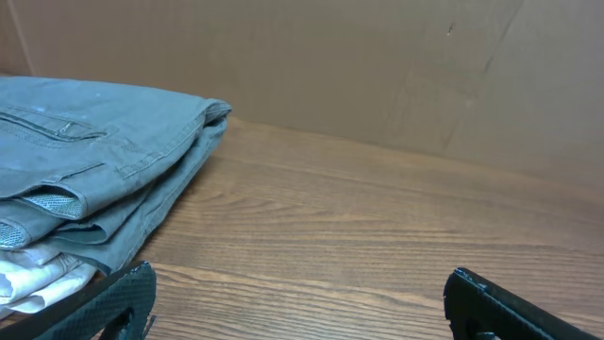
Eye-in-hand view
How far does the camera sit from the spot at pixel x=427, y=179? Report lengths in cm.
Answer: 55.2 cm.
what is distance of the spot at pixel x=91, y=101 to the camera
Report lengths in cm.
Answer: 35.5 cm.
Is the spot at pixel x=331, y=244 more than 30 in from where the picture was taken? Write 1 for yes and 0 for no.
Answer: 0
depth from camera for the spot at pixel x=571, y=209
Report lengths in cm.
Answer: 57.7 cm.
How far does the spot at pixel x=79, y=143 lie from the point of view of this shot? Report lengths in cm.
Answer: 29.1 cm.
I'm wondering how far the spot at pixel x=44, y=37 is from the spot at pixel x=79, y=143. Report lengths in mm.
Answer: 372 mm.
